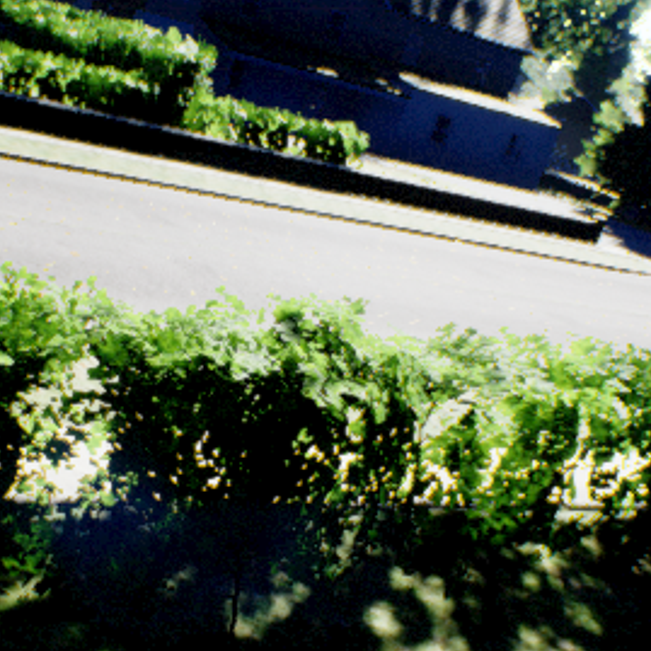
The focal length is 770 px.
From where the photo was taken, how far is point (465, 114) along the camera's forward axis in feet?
139

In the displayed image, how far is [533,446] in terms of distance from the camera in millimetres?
5713

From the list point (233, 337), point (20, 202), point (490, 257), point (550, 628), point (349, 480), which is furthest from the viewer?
point (490, 257)

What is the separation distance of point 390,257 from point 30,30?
25.0 metres

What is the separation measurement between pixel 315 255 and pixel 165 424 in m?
11.0

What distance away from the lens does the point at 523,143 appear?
147 ft

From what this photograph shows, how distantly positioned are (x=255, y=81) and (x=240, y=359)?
130 feet

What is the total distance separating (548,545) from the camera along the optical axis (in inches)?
256

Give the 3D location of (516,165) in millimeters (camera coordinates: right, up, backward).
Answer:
(10187, 8725, -45235)

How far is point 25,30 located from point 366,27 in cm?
1828

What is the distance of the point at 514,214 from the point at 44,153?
15.9m

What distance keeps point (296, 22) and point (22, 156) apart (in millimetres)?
28907

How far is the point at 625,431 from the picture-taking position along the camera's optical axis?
20.2 ft

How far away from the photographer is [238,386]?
417 centimetres

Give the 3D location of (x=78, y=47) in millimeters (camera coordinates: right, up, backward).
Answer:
(-8829, 9772, -26823)

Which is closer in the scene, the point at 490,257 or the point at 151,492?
the point at 151,492

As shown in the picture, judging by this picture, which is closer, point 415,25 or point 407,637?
point 407,637

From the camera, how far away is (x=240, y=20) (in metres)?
39.8

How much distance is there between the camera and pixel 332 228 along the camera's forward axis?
1823 centimetres

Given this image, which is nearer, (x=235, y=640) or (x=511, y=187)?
(x=235, y=640)

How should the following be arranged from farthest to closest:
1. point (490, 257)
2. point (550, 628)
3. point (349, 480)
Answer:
point (490, 257)
point (550, 628)
point (349, 480)

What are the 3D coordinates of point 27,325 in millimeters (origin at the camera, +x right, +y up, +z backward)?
(-1520, -3, -3754)

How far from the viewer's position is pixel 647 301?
21.1 metres
